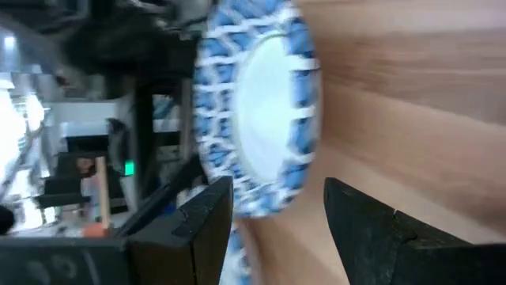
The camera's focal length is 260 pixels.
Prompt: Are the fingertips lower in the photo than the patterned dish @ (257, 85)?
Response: Yes.

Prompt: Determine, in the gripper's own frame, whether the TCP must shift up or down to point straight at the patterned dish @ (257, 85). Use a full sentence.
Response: In the gripper frame, pointing straight at the patterned dish @ (257, 85) requires the gripper to move up.

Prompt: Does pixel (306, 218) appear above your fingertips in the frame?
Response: No.

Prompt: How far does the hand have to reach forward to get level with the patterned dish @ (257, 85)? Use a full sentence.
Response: Depth-wise, along the approach, the patterned dish @ (257, 85) lies in front of the fingers by 12.0 cm.

